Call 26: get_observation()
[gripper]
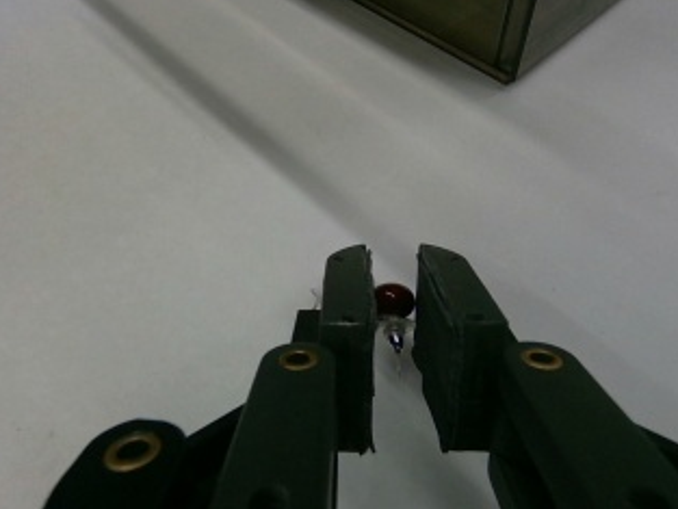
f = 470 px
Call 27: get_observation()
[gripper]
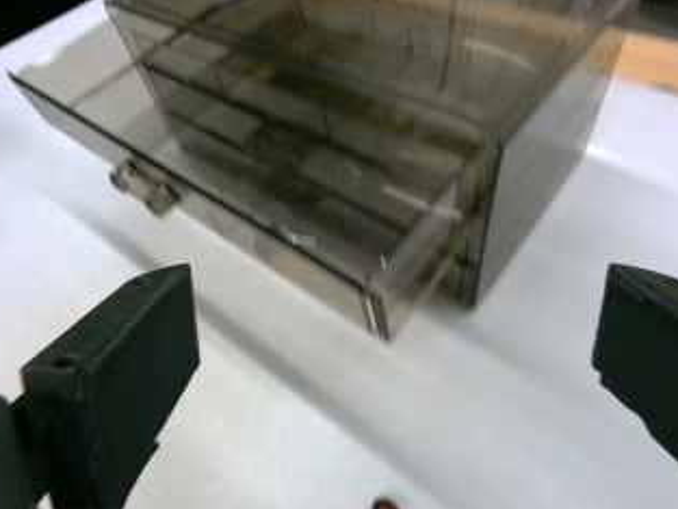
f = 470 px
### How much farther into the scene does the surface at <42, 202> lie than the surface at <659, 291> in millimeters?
Roughly 250mm farther from the camera.

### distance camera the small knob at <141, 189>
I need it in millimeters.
Looks like 185mm.

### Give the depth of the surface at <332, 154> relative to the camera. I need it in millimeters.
Approximately 214mm.

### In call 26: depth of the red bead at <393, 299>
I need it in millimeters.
That's 95mm.

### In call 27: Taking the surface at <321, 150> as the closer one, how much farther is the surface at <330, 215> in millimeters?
The surface at <330, 215> sits 39mm further back.

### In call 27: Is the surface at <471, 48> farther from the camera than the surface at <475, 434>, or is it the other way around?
That's the surface at <471, 48>.

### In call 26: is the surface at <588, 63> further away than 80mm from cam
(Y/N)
Y.

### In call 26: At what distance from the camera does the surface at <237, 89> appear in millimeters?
Around 179mm.

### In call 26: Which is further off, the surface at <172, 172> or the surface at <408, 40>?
It would be the surface at <408, 40>.

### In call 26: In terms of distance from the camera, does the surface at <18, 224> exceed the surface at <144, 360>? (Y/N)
Y.

